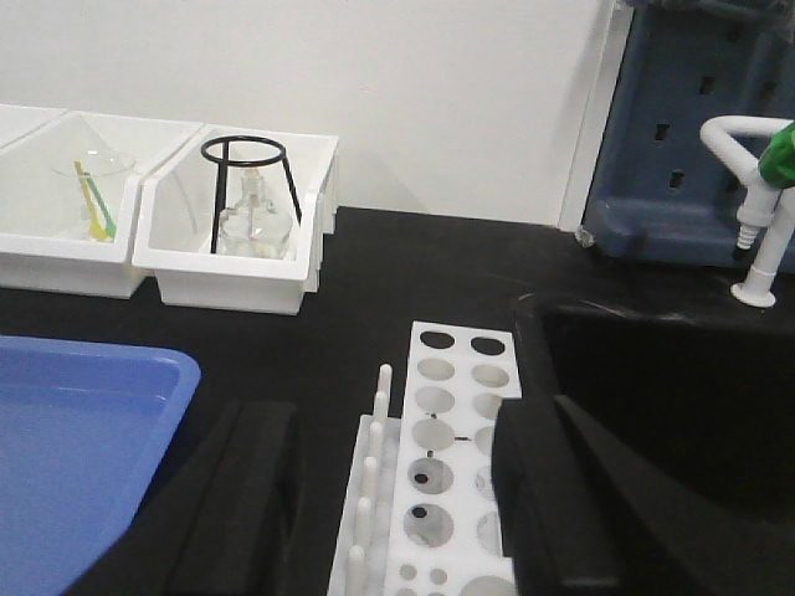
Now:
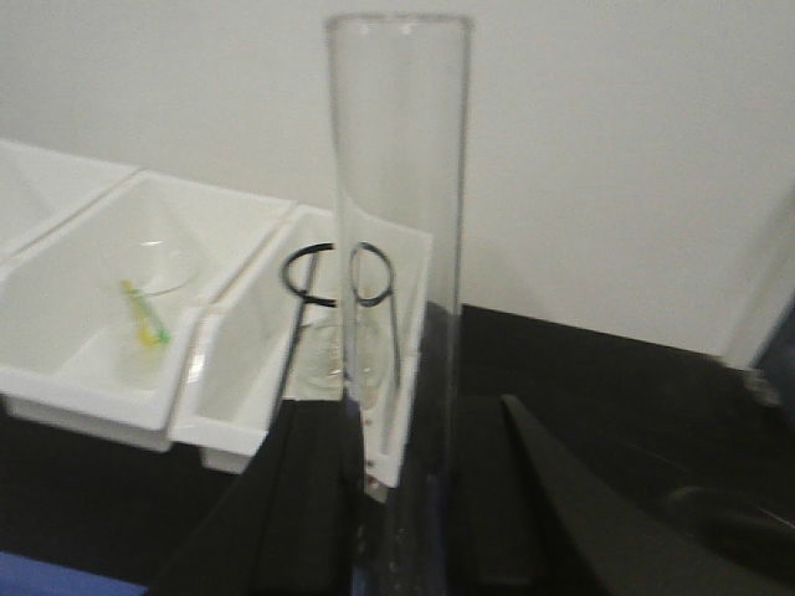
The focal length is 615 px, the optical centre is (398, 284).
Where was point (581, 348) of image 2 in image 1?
[452, 227]
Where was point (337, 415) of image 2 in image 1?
on the gripper
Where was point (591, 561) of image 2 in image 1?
on the gripper
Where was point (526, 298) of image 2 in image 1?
[405, 192]
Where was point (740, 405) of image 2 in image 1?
[570, 250]
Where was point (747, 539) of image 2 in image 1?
[567, 316]
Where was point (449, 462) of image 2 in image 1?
on the gripper
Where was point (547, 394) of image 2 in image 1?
[425, 253]
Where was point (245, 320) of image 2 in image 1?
[177, 192]
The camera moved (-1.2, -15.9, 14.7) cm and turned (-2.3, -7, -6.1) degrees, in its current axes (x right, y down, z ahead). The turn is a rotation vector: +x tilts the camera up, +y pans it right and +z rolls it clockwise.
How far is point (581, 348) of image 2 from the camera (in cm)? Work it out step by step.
In image 1: (452, 227)
Lens distortion: small
Without the rotation = (452, 227) rotated by (2.3, 7, 6.1) degrees = (536, 211)
Shift in y = 211 - 348 = -137 px
Pixels from centre = 211 - 284 = -73 px
Depth = (focal length * move down - pixels from centre * move ahead) / shift = (615 * (-15.9) - (-73) * 14.7) / (-137) = (-9778.5 - (-1073.1)) / (-137) = -8705.4 / (-137) = 63.5 cm
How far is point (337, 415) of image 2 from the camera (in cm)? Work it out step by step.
In image 1: it moves with the camera, so can't triangulate
Depth by eye ~ 10.2 cm
